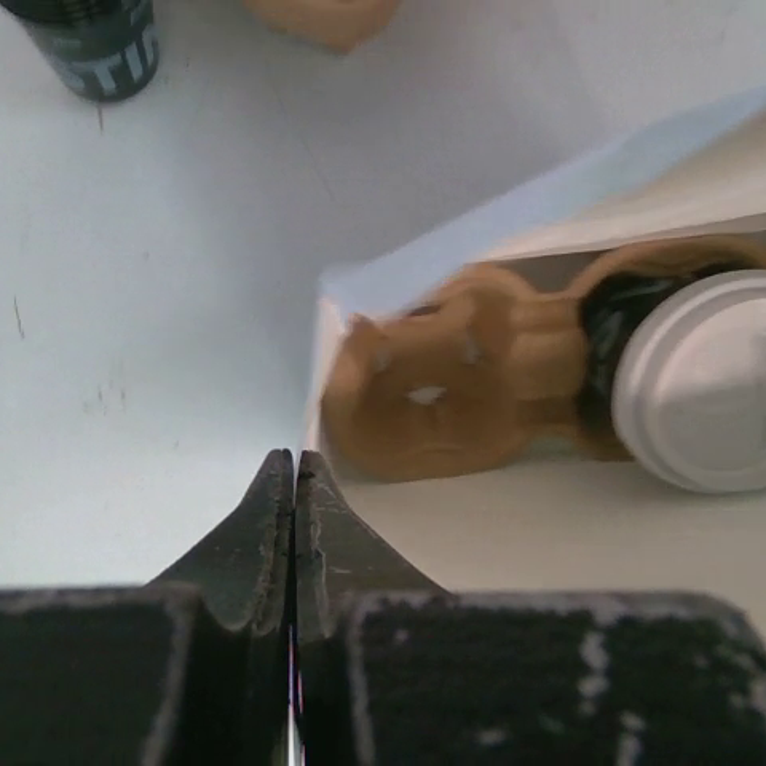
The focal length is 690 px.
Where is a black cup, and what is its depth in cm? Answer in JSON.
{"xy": [94, 39], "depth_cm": 36.3}
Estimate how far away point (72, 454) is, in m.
0.397
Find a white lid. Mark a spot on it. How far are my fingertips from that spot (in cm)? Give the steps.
Where the fingertips would meet: at (296, 467), depth ≈ 14.9 cm
White lid: at (744, 375), depth ≈ 26.4 cm
Ahead = object depth − fingertip depth = 26.4 − 14.9 = 11.5 cm
Right of the fingertips ≈ 17.3 cm
Down from the fingertips ≈ -2.2 cm
Straight-line distance = √(ahead² + right² + down²) = √(11.5² + 17.3² + (-2.2)²) = 20.9 cm
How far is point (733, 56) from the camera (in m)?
0.452
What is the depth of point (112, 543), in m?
0.388
